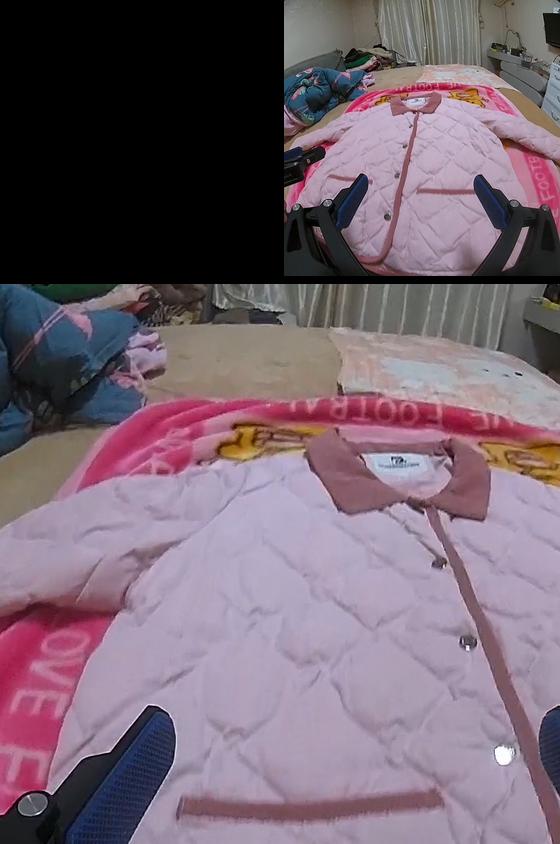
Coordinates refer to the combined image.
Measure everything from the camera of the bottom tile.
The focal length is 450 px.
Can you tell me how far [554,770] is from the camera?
8.6cm

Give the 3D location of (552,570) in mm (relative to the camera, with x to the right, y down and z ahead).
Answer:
(270, 3, 385)

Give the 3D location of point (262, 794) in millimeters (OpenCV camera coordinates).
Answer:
(-13, 122, 215)

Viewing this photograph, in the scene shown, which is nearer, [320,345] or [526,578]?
[526,578]

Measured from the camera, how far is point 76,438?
0.733 metres

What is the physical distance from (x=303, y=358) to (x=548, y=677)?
1077 mm

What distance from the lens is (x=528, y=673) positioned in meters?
0.285

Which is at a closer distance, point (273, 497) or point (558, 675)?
point (558, 675)

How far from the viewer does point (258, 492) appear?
0.480 meters

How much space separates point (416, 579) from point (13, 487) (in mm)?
606

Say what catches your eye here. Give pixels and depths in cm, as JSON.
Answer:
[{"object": "pink blanket", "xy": [14, 709], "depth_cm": 28.6}, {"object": "dusty-rose collar", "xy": [398, 478], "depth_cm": 53.1}, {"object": "quilted pink coat", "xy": [355, 709], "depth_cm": 26.6}]

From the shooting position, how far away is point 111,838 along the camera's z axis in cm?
7.5

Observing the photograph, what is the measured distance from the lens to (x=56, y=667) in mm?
323

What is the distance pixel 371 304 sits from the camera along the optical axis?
7.826 feet

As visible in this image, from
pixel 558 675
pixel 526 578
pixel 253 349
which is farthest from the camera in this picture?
pixel 253 349

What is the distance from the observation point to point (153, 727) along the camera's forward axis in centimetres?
10.4

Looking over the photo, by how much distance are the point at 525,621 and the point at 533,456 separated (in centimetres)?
45.3

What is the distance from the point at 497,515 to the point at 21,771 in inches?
20.39
